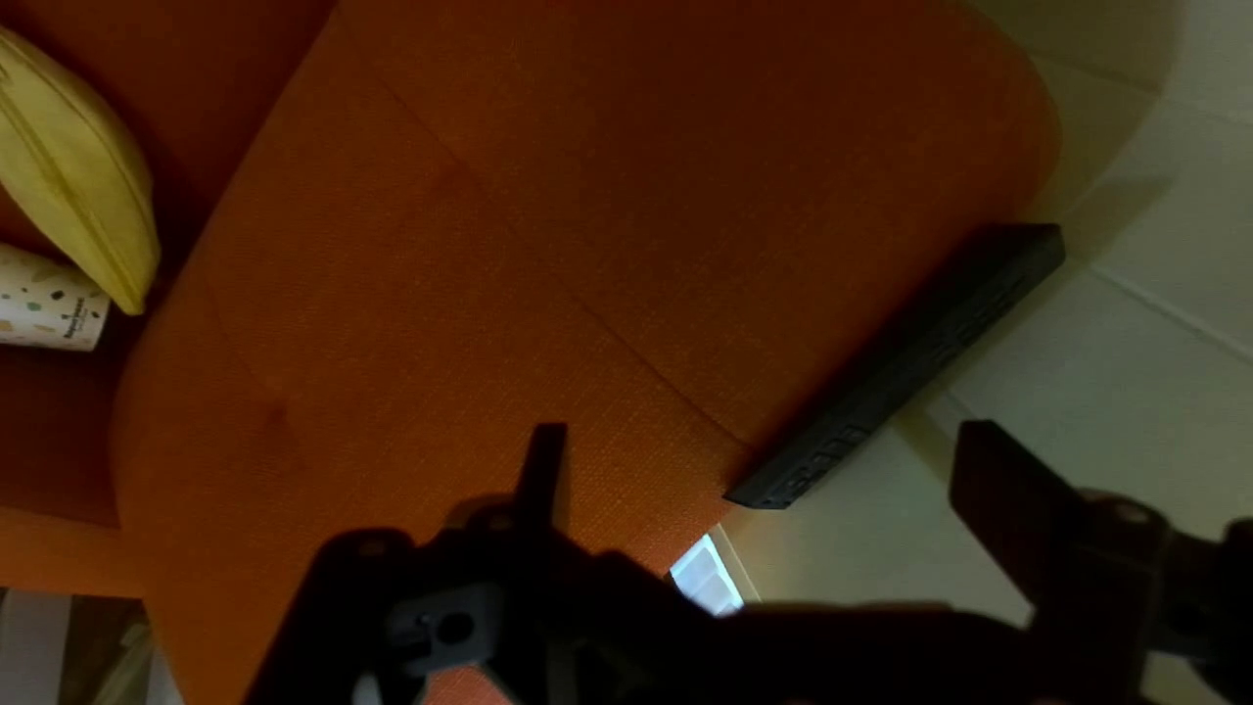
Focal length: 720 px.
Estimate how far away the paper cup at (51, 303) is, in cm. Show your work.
Actual span ≈ 6.5 cm
Edge pixels: (47, 347), (55, 264)
Span in the image = sqrt((55 - 47)^2 + (347 - 264)^2) = 83 px
Depth = focal length * actual span / span in the image = 720 * 6.5 / 83 = 56.4 cm
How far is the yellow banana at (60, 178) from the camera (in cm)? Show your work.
Actual span ≈ 9.3 cm
Edge pixels: (23, 210), (123, 125)
Span in the image = sqrt((123 - 23)^2 + (210 - 125)^2) = 131 px
Depth = focal length * actual span / span in the image = 720 * 9.3 / 131 = 51.1 cm
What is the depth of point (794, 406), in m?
0.329
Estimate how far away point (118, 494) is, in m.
0.523
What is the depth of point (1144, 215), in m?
0.312
